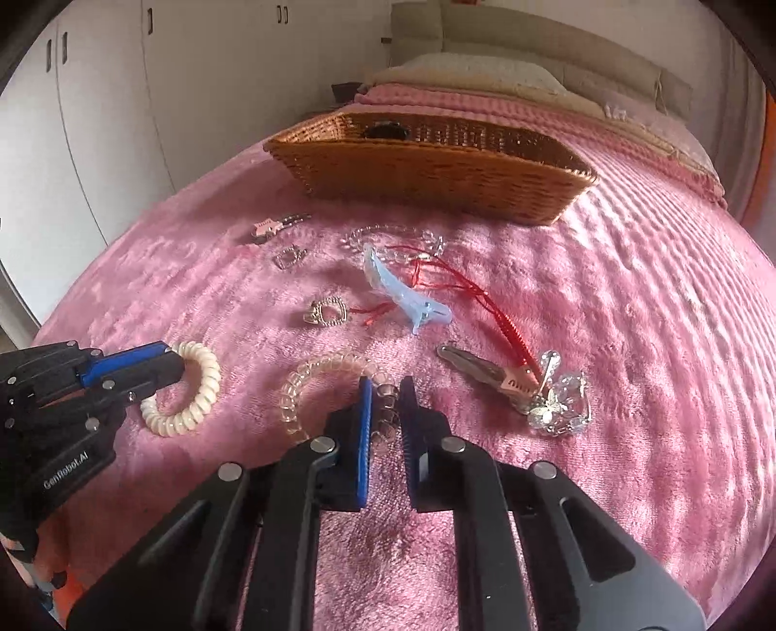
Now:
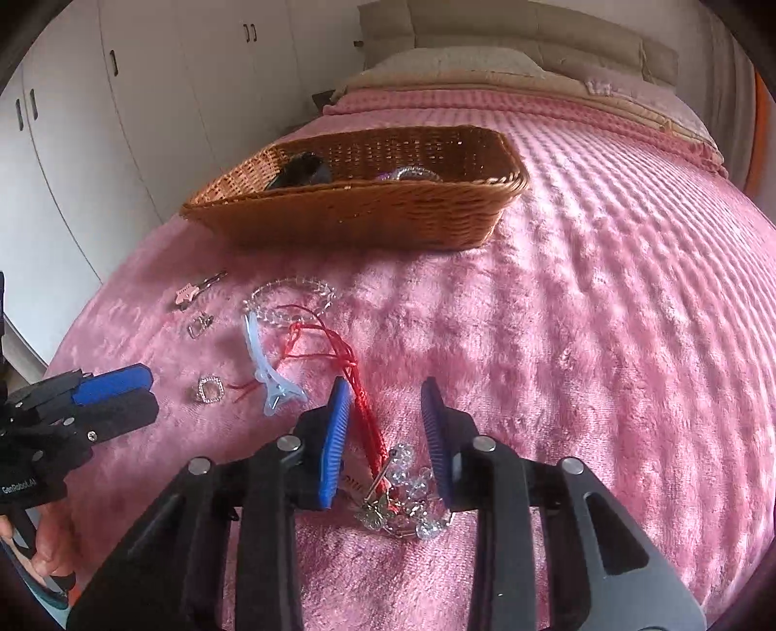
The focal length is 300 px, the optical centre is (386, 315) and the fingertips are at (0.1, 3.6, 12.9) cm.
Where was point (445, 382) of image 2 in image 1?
[555, 315]
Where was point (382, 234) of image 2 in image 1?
[476, 201]
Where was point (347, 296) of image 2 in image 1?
[454, 245]
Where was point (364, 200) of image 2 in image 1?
[472, 165]
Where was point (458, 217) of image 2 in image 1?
[547, 195]
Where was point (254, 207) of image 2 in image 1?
[354, 152]
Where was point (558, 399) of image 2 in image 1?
[631, 336]
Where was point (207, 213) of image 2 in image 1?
[300, 151]
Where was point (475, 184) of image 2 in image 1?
[566, 171]
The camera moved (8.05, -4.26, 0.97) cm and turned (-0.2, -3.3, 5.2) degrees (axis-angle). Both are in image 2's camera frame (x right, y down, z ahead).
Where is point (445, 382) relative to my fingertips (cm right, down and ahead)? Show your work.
In image 1: (555, 315)
Lens distortion: too large to triangulate
Estimated depth ≈ 14.1 cm
Right of the camera = (x - centre x) × depth / focal length = (445 - 386) × 14.1 / 300 = 2.8 cm
Down from the camera = (y - centre y) × depth / focal length = (382 - 315) × 14.1 / 300 = 3.1 cm
Offset = (right, down, depth) - fingertips = (2.8, 3.1, 14.1) - (0.1, 3.6, 12.9) = (2.7, -0.5, 1.2) cm
Between the fingers? maybe
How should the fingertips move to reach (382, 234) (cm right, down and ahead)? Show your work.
In image 1: (476, 201)
Lens distortion: too large to triangulate
Estimated depth ≈ 20.4 cm
Right of the camera = (x - centre x) × depth / focal length = (382 - 386) × 20.4 / 300 = -0.3 cm
Down from the camera = (y - centre y) × depth / focal length = (234 - 315) × 20.4 / 300 = -5.5 cm
Offset = (right, down, depth) - fingertips = (-0.3, -5.5, 20.4) - (0.1, 3.6, 12.9) = (-0.4, -9.1, 7.5) cm
Between the fingers? no
